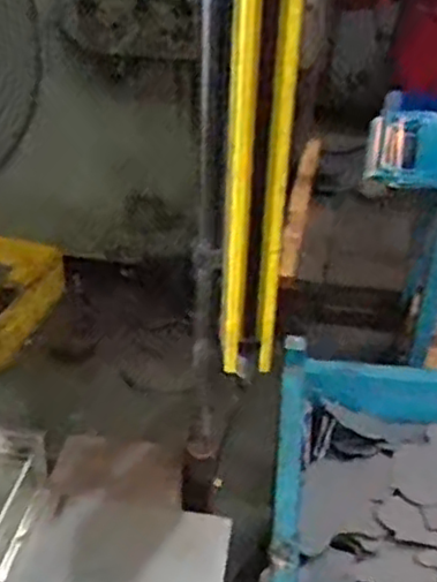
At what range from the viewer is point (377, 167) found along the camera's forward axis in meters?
1.841

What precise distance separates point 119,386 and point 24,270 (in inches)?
22.33

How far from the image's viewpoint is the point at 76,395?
2507mm

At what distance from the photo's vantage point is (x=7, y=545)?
0.688 m

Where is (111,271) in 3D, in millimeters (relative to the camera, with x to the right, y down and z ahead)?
(-397, -71, 2851)

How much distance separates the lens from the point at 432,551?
1.223 meters

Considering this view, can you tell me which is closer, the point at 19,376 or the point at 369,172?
the point at 369,172

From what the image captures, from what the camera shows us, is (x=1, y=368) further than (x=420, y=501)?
Yes

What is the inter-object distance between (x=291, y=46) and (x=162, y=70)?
1.858 m

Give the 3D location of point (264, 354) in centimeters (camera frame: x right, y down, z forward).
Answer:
(4.8, 6.8, 82.4)

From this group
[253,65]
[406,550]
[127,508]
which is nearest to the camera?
[253,65]

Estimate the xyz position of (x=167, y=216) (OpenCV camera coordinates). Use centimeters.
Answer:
(-17.6, -25.6, 268.0)

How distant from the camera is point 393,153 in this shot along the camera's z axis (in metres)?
1.834

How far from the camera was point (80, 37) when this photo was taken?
248.7cm

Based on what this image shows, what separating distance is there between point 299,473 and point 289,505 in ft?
0.324

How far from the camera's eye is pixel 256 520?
1.715 metres

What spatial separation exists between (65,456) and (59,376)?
5.750 feet

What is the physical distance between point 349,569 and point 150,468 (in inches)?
22.10

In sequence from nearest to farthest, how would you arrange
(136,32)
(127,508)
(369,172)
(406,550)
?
1. (127,508)
2. (406,550)
3. (369,172)
4. (136,32)

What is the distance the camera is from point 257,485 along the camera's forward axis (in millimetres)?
1777

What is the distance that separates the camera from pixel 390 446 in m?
1.454

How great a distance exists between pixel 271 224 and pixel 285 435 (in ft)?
2.549

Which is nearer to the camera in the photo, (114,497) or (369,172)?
(114,497)
